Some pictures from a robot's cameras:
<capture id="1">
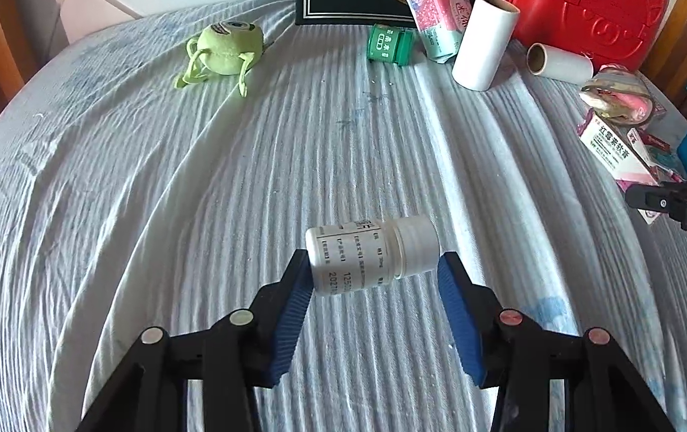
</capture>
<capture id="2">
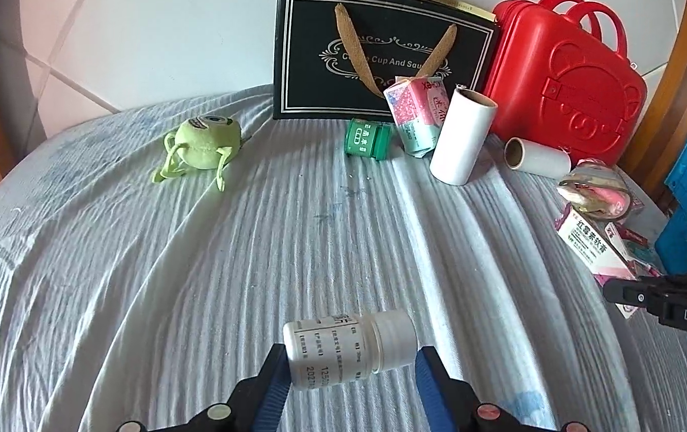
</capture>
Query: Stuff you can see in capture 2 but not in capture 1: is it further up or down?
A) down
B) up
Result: B)
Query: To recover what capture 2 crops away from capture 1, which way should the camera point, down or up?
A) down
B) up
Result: A)
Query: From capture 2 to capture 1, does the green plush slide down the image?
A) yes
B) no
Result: B)
